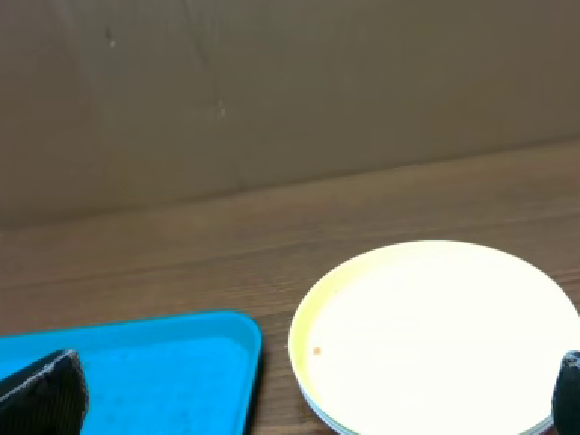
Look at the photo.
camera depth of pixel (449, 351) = 12.5 inches.
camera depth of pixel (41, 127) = 25.6 inches.
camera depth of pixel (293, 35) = 21.3 inches.
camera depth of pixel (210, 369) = 14.5 inches.
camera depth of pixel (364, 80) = 21.9 inches.
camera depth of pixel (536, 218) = 17.1 inches.
